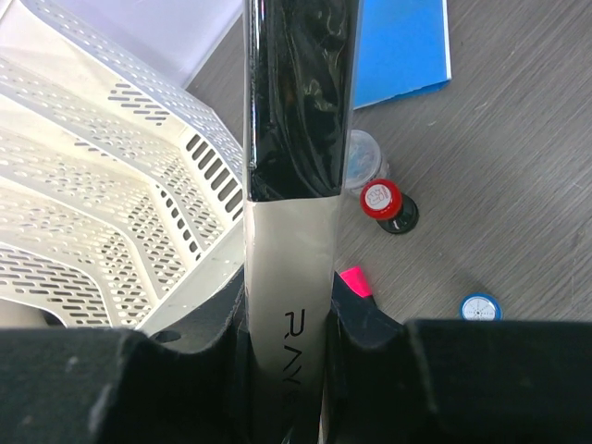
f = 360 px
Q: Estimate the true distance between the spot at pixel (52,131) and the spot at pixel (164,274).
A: 23.6 cm
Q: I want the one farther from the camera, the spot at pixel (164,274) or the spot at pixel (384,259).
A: the spot at pixel (164,274)
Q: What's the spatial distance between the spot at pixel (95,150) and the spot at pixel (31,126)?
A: 8.2 cm
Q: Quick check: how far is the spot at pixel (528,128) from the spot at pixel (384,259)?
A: 18.2 cm
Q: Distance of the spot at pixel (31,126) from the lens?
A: 43.5 cm
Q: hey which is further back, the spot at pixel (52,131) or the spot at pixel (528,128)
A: the spot at pixel (52,131)
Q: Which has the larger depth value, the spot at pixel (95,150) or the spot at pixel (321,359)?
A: the spot at pixel (95,150)
